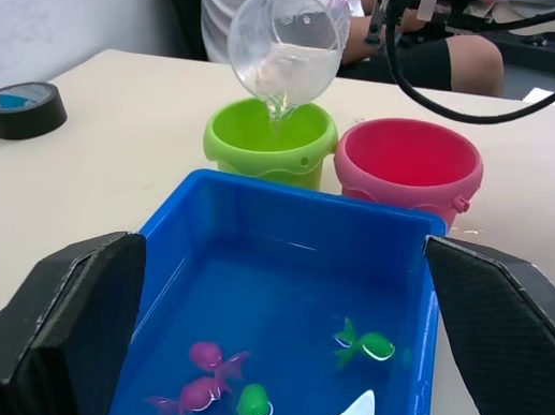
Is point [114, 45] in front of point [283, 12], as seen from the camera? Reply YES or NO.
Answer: NO
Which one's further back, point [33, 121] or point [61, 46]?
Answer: point [61, 46]
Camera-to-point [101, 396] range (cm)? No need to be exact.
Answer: 7 cm
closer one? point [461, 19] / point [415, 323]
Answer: point [415, 323]
